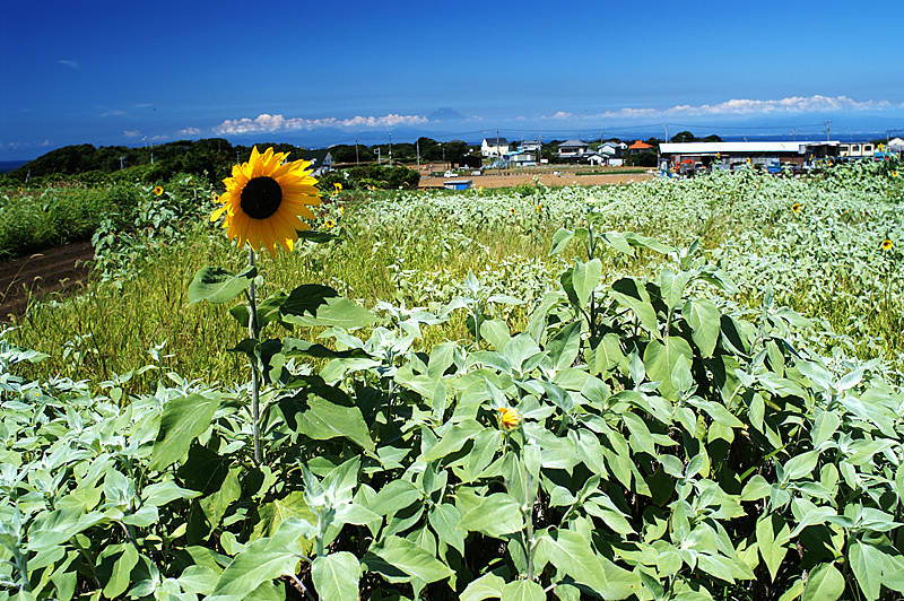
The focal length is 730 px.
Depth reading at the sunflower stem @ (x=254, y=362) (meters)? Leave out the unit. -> 1.185
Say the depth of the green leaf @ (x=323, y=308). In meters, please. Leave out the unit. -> 1.170
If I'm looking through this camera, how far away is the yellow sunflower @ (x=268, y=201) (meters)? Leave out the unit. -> 1.204
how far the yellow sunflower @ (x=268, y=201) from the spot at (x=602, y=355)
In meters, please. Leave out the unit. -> 0.613
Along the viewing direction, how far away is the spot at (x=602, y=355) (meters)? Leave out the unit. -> 1.242
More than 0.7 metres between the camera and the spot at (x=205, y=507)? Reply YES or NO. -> YES
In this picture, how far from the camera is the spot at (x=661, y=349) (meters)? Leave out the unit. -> 1.238
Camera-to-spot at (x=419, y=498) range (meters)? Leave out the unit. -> 1.170
